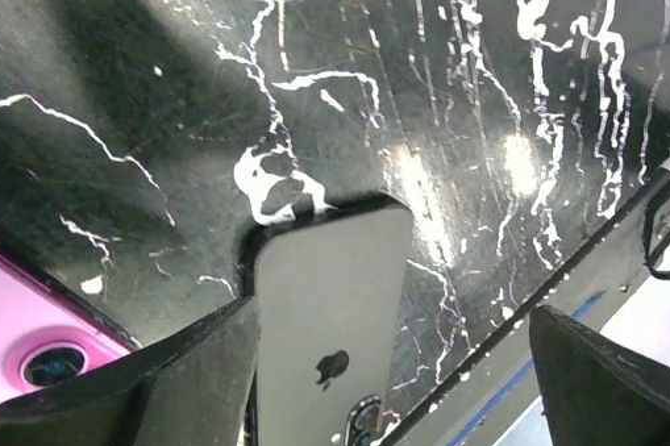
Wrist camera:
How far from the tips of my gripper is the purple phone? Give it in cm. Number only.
9.5
